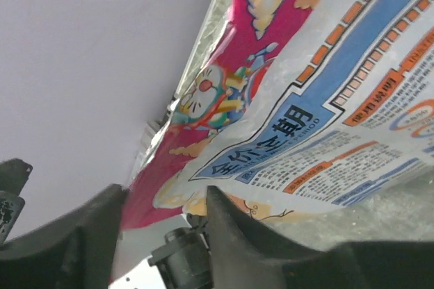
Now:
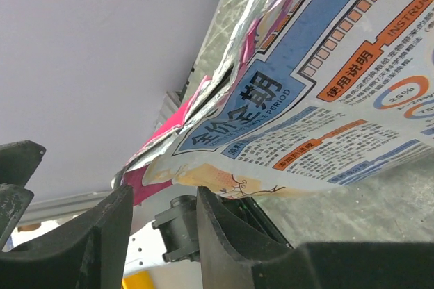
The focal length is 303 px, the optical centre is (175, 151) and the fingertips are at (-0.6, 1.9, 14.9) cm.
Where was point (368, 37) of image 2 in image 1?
[394, 65]
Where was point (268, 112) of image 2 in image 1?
[295, 139]
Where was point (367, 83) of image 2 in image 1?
[389, 107]
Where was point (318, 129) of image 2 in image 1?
[331, 152]
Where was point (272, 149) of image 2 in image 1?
[284, 173]
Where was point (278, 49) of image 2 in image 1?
[316, 82]
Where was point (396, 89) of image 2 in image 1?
[412, 112]
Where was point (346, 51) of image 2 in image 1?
[375, 79]
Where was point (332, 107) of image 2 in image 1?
[352, 130]
